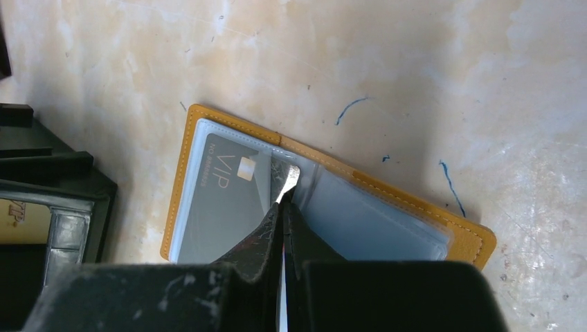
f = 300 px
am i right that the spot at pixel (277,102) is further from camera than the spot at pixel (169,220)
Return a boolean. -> false
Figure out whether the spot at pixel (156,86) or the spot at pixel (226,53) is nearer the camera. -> the spot at pixel (226,53)
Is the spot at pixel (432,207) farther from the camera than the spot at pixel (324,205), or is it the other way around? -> the spot at pixel (324,205)
